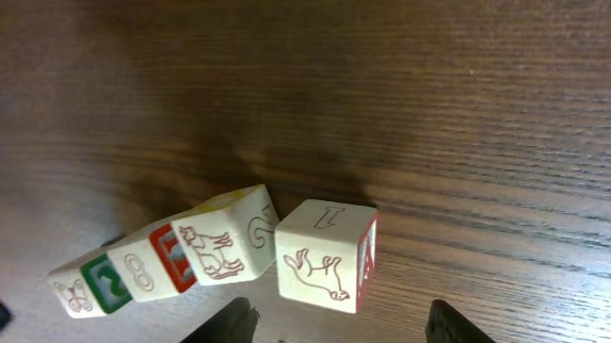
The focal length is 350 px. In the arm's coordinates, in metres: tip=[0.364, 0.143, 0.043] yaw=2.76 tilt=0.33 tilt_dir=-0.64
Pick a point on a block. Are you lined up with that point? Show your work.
Block: pixel (325, 234)
Going straight down, the gripper lands at: (359, 273)
Error right in the picture: about -0.012 m
Error up in the picture: about 0.011 m
Picture right, in the arm's axes = (cos(yaw), sin(yaw)) = (cos(2.76), sin(2.76)) = (-0.928, 0.372)
Picture up, in the arm's axes = (-sin(yaw), cos(yaw)) = (-0.372, -0.928)
Move = error right * picture right + error up * picture up = -0.012 * (-0.928, 0.372) + 0.011 * (-0.372, -0.928) = (0.007, -0.015) m
New position = tip + move = (0.364, 0.143) + (0.007, -0.015) = (0.371, 0.128) m
Distance to move = sqrt(0.007^2 + (-0.015)^2) = 0.017 m
Lined up (within 0.02 m)? 0.017 < 0.02, so yes
